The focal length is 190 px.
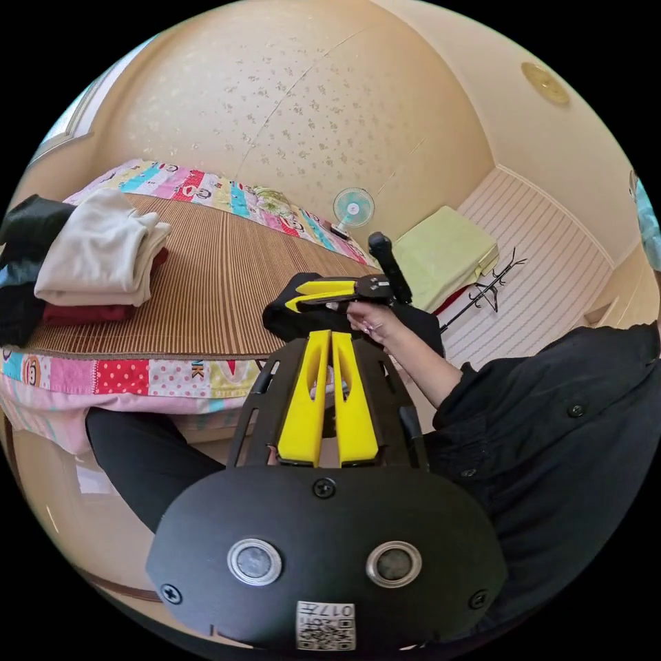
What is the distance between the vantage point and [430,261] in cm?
182.4

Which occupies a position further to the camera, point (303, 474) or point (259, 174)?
point (259, 174)

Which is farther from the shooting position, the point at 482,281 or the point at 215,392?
the point at 482,281

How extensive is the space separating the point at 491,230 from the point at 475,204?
425 millimetres

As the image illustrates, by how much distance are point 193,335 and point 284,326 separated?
0.21 meters

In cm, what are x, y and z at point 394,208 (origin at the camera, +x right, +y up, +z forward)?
(61.3, 134.0, 168.2)

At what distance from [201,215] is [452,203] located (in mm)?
2623

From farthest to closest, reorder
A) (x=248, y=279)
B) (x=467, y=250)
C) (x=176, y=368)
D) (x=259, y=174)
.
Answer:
(x=467, y=250) → (x=259, y=174) → (x=248, y=279) → (x=176, y=368)

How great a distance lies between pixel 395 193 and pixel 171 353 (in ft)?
6.98

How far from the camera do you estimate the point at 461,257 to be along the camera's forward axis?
164.0 cm

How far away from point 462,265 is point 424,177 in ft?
3.27

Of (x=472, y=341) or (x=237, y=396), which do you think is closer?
(x=237, y=396)

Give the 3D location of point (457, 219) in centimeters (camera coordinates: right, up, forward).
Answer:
(137.2, 132.2, 166.9)

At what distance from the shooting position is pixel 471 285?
179.4 cm

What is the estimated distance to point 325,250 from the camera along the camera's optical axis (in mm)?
1057

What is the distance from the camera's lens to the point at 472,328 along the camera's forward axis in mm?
1863

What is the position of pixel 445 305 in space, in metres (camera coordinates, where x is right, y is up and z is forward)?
(1.315, 0.393, 2.059)

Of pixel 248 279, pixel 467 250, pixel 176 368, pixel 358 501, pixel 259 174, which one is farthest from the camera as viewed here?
pixel 467 250

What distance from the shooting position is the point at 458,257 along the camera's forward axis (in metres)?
1.66

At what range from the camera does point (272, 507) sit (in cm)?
4.0

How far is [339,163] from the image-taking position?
3.858 feet

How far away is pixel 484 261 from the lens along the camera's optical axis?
156.9 cm

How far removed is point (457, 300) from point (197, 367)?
2386 millimetres
